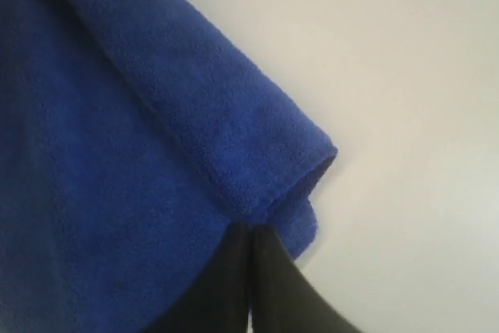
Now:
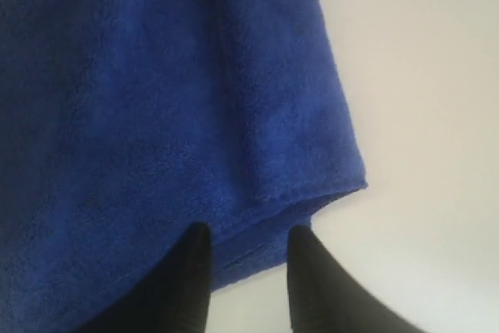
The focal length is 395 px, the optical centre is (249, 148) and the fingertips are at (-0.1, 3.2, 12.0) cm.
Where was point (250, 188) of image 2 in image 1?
[232, 208]
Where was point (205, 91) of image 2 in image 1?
[159, 151]
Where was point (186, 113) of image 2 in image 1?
[153, 176]
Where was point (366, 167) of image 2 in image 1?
[328, 134]
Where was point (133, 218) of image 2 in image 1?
[155, 282]
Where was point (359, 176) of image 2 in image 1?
[323, 146]
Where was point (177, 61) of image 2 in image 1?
[124, 140]
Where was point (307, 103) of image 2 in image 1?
[242, 113]
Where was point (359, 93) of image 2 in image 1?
[290, 74]
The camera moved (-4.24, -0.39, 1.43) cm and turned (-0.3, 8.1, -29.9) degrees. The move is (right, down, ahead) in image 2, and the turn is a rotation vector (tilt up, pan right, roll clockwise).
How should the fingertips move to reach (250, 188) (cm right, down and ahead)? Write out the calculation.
In image 1: (232, 208)
Lens distortion: small
Corrected for the turn = (232, 208) rotated by (0.3, -8.1, 29.9) degrees = (150, 176)
Shift in x = 150 - 250 = -100 px
Pixels from centre = 150 - 249 = -99 px
Depth = (focal length · move right - pixels from centre · move ahead) / shift = (395 · (-4.24) - (-99) · 1.43) / (-100) = (-1674.8 - (-141.57)) / (-100) = -1533.23 / (-100) = 15.3 cm
Right of the camera = (x - centre x) · depth / focal length = (250 - 249) · 15.3 / 395 = 0.0 cm
Down from the camera = (y - centre y) · depth / focal length = (188 - 148) · 15.3 / 395 = 1.5 cm
From the fingertips = (right, down, depth) - fingertips = (0.0, 1.5, 15.3) - (-0.1, 3.2, 12.0) = (0.1, -1.7, 3.3) cm
Between the fingers? no
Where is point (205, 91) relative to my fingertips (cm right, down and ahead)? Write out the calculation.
In image 1: (159, 151)
Lens distortion: small
Corrected for the turn = (159, 151) rotated by (0.3, -8.1, 29.9) degrees = (112, 87)
Shift in x = 112 - 205 = -93 px
Pixels from centre = 112 - 249 = -137 px
Depth = (focal length · move right - pixels from centre · move ahead) / shift = (395 · (-4.24) - (-137) · 1.43) / (-93) = (-1674.8 - (-195.91)) / (-93) = -1478.89 / (-93) = 15.9 cm
Right of the camera = (x - centre x) · depth / focal length = (205 - 249) · 15.9 / 395 = -1.8 cm
Down from the camera = (y - centre y) · depth / focal length = (91 - 148) · 15.9 / 395 = -2.3 cm
From the fingertips = (right, down, depth) - fingertips = (-1.8, -2.3, 15.9) - (-0.1, 3.2, 12.0) = (-1.7, -5.5, 3.9) cm
Between the fingers? no
